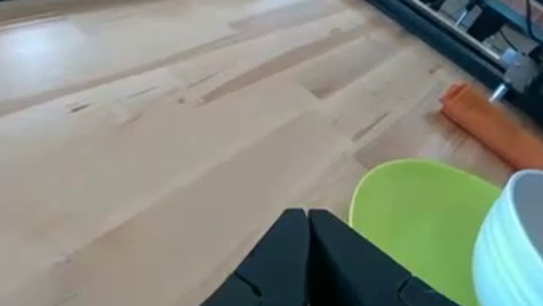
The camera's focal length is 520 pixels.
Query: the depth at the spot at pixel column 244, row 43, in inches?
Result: About 16.8 inches.
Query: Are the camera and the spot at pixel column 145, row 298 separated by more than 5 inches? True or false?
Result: true
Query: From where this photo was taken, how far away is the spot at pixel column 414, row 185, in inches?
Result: 14.2 inches from the camera.
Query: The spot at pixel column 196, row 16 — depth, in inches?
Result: About 16.7 inches.
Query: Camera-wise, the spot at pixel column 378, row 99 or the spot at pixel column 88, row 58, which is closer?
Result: The spot at pixel column 88, row 58 is closer to the camera.
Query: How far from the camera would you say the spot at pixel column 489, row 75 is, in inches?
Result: I'd say 26.3 inches.
